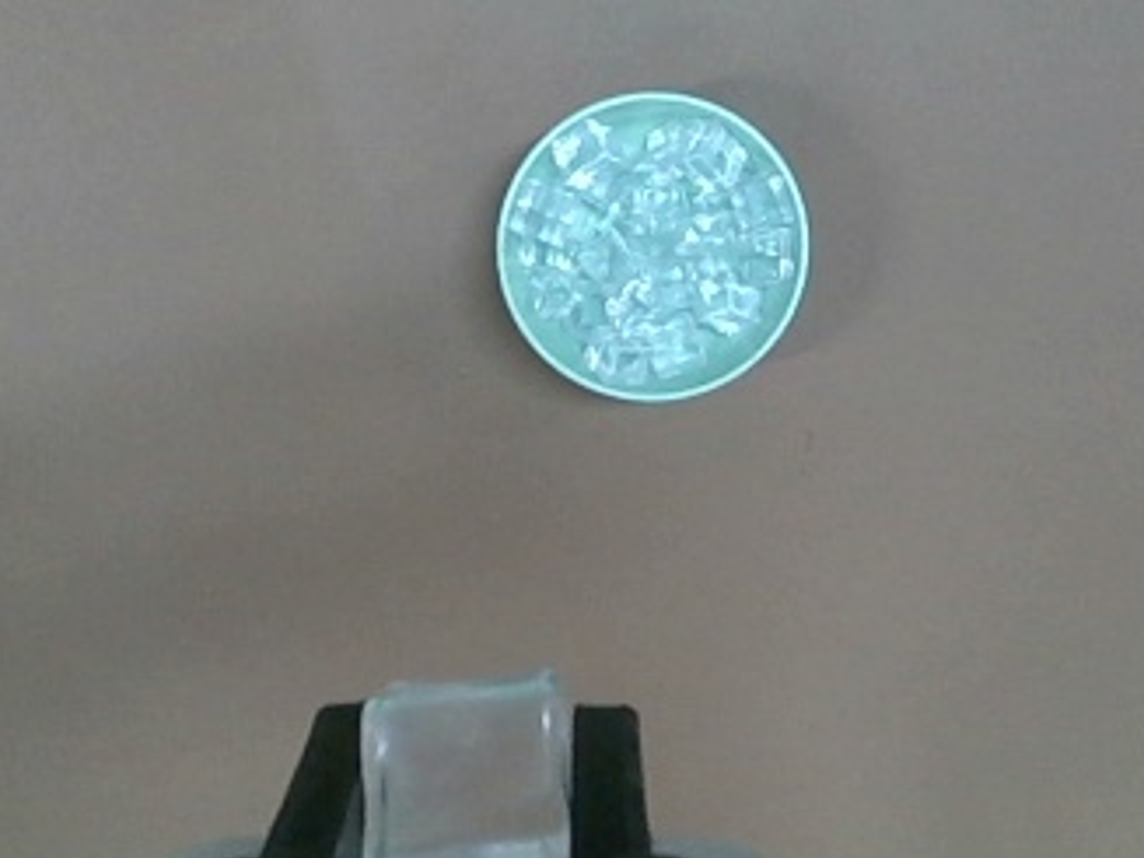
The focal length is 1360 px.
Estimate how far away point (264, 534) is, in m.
0.665
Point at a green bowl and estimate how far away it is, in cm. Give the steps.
Pixel: (631, 113)
Opposite edges: (498, 246), (809, 246)
Span in the image = 809 − 498 = 311 px
True span ≈ 13.5 cm
Depth = focal length × true span / span in the image = 1360 × 13.5 / 311 = 59.0 cm
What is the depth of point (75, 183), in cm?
63.6
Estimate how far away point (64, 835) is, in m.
0.697
